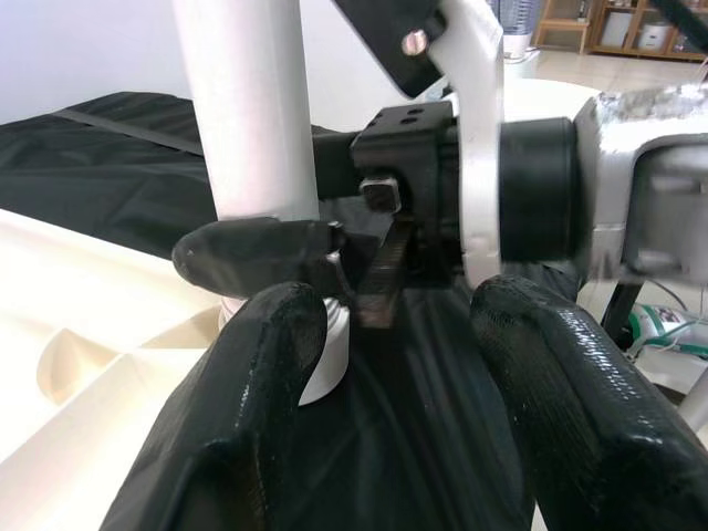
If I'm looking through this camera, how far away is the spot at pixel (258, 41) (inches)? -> roughly 5.3 inches
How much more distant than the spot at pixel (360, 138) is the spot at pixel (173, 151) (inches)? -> roughly 11.0 inches
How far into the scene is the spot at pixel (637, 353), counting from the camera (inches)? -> roughly 38.8 inches
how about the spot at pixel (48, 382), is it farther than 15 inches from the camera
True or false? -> false
